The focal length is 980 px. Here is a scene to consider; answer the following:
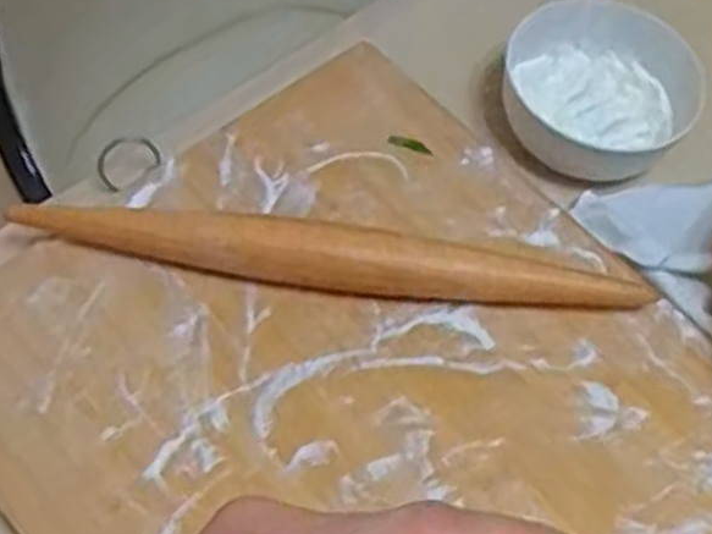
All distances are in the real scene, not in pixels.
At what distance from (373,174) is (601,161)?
0.13m

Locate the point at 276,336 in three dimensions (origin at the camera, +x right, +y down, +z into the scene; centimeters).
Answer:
(-3.9, 3.4, 48.1)

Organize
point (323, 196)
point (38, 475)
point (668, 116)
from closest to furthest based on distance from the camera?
point (38, 475)
point (323, 196)
point (668, 116)

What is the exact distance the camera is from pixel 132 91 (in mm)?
969

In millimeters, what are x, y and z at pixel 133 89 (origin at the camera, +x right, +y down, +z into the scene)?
(-217, -173, 969)

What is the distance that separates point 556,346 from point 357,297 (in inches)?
4.02

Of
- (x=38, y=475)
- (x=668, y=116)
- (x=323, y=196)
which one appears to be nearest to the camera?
(x=38, y=475)

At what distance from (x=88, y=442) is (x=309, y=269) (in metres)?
0.13

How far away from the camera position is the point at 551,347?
486 millimetres

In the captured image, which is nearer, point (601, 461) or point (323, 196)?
point (601, 461)

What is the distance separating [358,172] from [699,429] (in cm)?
22.0

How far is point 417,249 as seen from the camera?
477mm

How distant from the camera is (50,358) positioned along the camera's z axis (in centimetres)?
46.9

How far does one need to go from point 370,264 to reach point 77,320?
146 millimetres

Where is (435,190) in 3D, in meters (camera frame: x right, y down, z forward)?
(0.043, -0.042, 0.535)

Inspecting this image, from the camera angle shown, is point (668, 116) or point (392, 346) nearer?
point (392, 346)

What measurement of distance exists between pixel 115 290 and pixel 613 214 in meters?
0.27

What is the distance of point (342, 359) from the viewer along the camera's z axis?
477mm

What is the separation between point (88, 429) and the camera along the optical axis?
45.5 centimetres

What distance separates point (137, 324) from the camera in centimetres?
48.2

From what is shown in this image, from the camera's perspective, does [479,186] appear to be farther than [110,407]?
Yes

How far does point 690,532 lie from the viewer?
0.44 metres

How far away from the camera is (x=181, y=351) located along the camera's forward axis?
1.558 feet
